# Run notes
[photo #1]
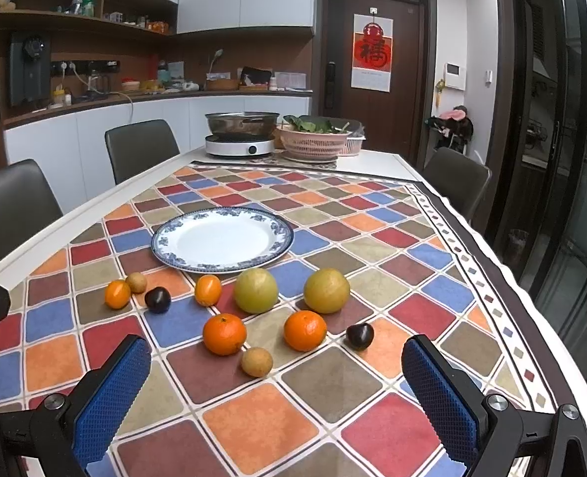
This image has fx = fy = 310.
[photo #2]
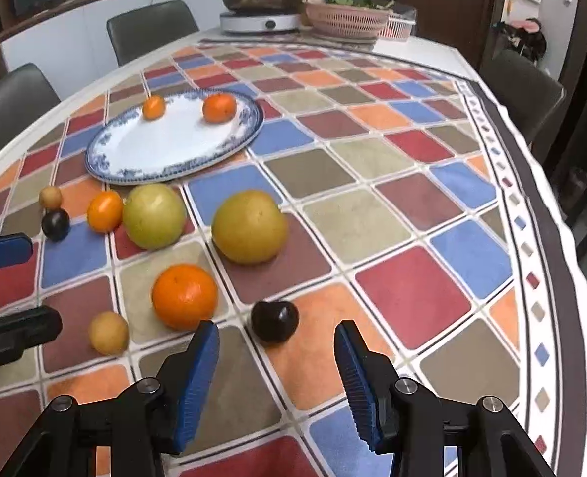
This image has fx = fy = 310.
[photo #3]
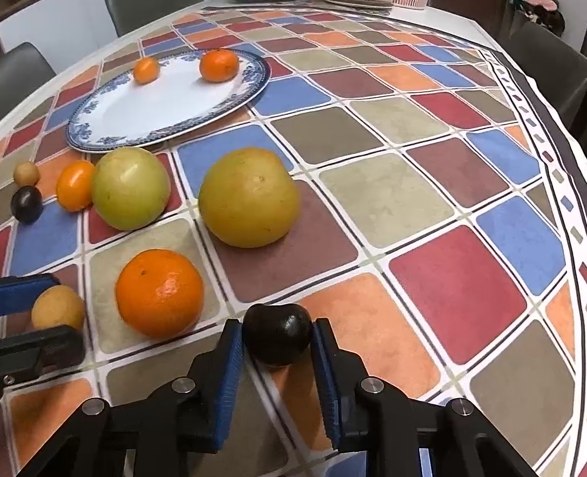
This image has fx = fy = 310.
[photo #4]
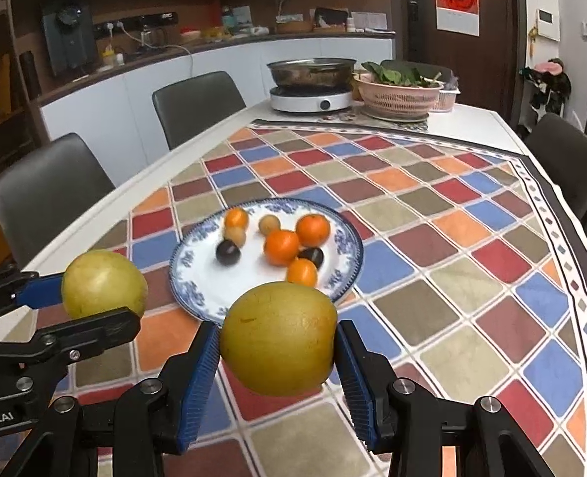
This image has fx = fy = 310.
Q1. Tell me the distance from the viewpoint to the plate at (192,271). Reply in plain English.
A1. 33 cm.

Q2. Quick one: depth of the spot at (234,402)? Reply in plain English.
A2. I'd estimate 21 cm.

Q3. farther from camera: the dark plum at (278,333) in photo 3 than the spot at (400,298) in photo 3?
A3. Nope.

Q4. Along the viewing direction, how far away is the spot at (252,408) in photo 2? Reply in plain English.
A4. 15 cm from the camera.

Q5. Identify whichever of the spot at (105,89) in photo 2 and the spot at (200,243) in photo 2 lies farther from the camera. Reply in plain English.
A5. The spot at (105,89) in photo 2 is deeper.

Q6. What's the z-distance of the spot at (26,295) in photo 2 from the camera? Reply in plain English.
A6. It's roughly 18 cm from the lens.

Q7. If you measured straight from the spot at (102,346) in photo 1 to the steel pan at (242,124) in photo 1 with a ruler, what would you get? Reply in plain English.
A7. Estimated: 82 cm.

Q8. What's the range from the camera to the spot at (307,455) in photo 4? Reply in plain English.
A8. Looks like 18 cm.

